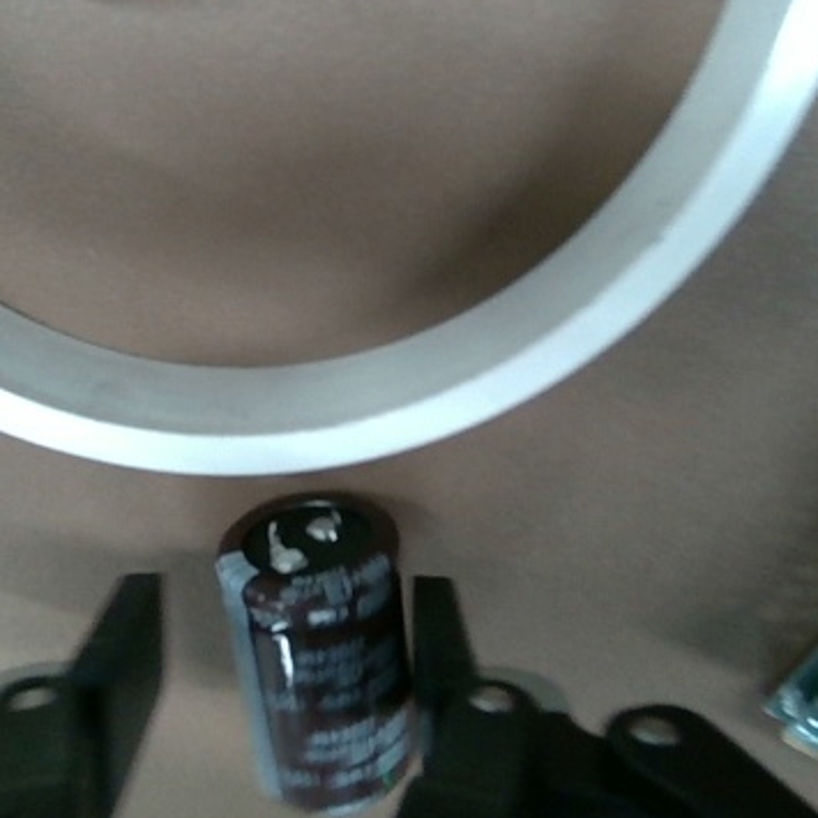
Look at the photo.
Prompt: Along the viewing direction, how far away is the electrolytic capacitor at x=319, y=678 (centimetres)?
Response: 14.0cm.

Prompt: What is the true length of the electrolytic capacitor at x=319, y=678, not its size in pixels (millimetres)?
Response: 53mm.

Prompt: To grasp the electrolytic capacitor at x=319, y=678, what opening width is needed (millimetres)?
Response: 27mm.

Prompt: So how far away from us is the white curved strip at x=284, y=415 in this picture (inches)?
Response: 5.3in.

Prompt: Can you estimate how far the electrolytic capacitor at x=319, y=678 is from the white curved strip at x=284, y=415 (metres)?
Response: 0.042m.

